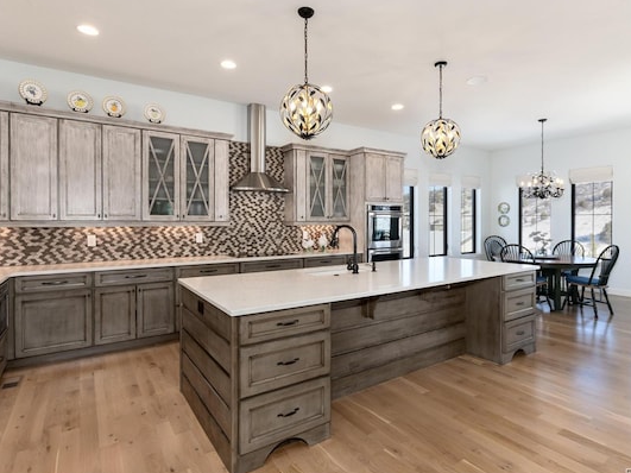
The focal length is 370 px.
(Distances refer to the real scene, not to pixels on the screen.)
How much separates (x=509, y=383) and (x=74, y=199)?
4352mm

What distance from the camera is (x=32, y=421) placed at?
254cm

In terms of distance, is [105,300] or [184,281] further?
[105,300]

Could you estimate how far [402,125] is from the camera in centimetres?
622

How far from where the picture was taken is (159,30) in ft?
10.1

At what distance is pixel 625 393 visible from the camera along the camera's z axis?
2.82m

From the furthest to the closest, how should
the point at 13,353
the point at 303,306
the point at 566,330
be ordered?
the point at 566,330 → the point at 13,353 → the point at 303,306

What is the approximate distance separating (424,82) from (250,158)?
7.93 feet

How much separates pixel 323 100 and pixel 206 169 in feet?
7.87

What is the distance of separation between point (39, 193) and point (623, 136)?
28.1ft

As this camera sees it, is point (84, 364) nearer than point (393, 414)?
No

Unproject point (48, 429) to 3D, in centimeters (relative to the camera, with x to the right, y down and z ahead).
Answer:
(-171, 123, 244)

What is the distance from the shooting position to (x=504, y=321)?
337 cm

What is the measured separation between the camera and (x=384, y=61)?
12.0 ft

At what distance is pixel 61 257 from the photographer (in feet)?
13.2

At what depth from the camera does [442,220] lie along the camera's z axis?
765 centimetres

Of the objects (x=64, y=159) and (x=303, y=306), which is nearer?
(x=303, y=306)

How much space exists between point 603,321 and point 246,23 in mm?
5510

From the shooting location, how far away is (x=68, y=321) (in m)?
3.58

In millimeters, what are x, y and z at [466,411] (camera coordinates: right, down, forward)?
(1050, 1216, 2601)

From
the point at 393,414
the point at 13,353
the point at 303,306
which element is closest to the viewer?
the point at 303,306

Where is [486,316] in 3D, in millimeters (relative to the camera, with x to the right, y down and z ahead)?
(1599, 747, 3477)

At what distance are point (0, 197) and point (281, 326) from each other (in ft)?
10.3
